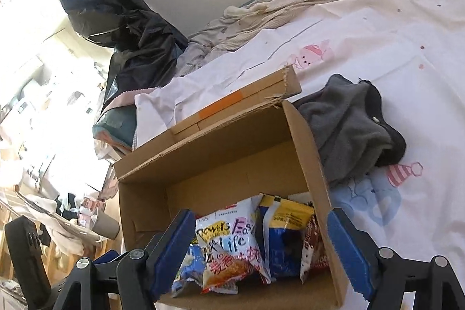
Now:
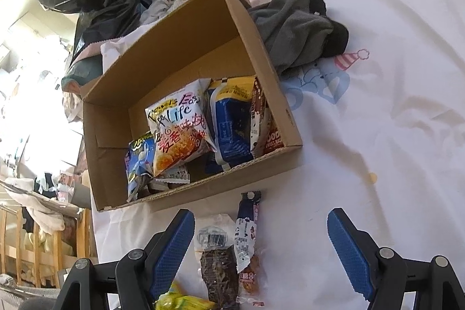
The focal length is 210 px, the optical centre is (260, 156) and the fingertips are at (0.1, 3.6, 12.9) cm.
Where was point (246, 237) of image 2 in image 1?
out of view
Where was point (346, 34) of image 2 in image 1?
[404, 148]
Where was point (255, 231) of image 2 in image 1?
out of view
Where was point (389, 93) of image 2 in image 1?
[435, 217]
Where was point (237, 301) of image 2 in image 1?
out of view
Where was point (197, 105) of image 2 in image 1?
[252, 236]
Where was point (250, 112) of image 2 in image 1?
[303, 241]
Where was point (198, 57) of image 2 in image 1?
[246, 156]
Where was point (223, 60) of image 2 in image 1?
[274, 166]
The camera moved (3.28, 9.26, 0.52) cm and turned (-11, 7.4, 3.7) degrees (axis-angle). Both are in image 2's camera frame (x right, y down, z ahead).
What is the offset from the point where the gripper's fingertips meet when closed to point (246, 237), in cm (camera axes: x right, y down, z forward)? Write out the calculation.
Same point in image 1: out of view, so can't triangulate
Depth ≈ 19.6 cm
Right of the camera ≈ -1.4 cm
Down from the camera ≈ 8.0 cm
Offset = (right, down, depth) - fingertips = (-1.4, 8.0, 19.6) - (0.1, 3.6, 12.9) = (-1.5, 4.4, 6.7) cm
Is that point where the fingertips would close? no
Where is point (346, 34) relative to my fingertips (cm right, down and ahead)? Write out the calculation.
Same point in image 1: (404, 148)
Lens distortion: too large to triangulate
Depth ≈ 21.5 cm
Right of the camera ≈ 10.9 cm
Down from the camera ≈ -15.3 cm
Offset = (right, down, depth) - fingertips = (10.9, -15.3, 21.5) - (0.1, 3.6, 12.9) = (10.8, -18.9, 8.6) cm
Is that point where the fingertips would close? no
